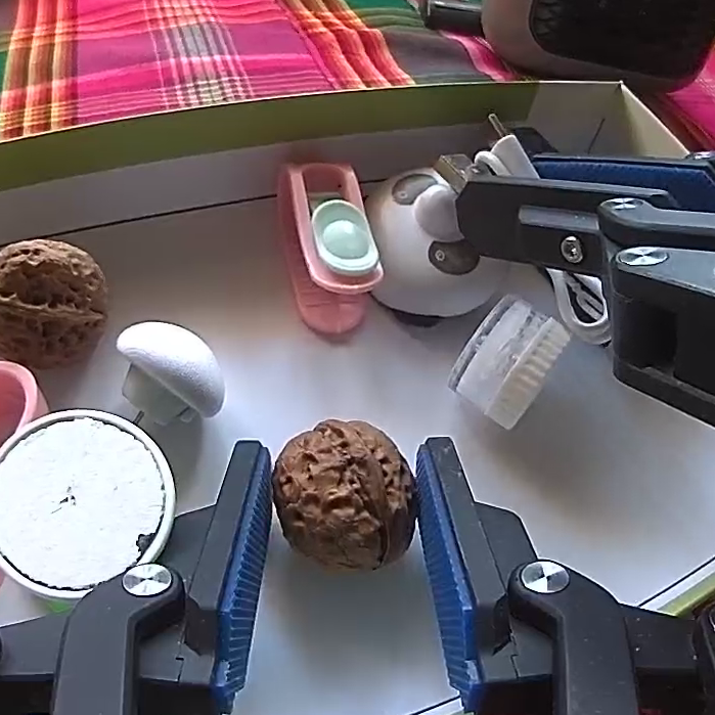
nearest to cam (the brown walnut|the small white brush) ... brown walnut
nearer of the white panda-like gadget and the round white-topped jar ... round white-topped jar
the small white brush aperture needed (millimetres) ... 19
